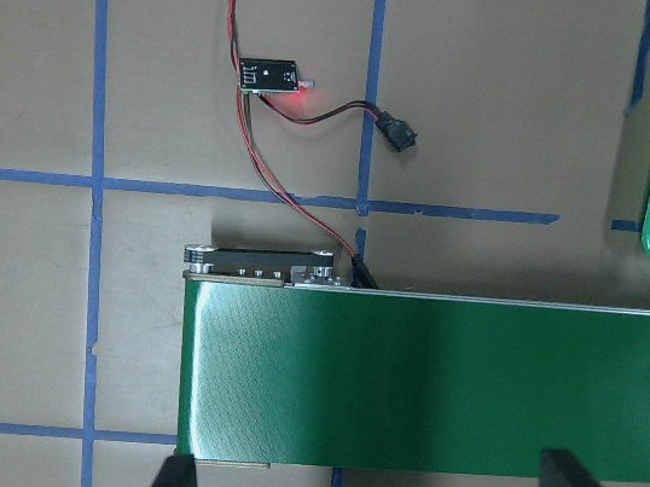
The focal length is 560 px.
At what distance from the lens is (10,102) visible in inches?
19.41

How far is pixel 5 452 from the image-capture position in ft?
1.720

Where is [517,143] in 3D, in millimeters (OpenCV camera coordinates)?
(177, -92, 520)

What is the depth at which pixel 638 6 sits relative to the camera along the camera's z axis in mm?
513

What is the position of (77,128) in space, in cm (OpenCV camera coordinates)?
(-21.9, -10.2, 49.8)

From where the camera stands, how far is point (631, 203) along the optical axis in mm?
531

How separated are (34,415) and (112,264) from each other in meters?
0.165

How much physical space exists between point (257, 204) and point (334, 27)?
170mm

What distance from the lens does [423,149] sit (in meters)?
0.515

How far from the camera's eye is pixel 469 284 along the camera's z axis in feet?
1.740

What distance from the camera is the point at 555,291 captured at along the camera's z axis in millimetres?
536

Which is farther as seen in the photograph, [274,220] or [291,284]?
[274,220]

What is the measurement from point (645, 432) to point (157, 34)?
53.9cm

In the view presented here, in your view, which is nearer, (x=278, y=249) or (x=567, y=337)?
(x=567, y=337)

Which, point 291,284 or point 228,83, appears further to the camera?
point 228,83

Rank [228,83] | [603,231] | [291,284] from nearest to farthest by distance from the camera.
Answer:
[291,284], [228,83], [603,231]

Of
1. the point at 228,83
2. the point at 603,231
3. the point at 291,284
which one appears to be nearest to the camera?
the point at 291,284

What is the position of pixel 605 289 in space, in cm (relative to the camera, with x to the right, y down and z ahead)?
(26.9, 4.4, 53.8)

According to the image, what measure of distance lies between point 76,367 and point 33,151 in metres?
0.201

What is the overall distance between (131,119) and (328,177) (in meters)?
0.182

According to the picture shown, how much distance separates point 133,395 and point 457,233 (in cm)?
34.1

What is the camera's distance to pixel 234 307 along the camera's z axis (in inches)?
17.50

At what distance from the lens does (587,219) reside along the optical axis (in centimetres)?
53.1
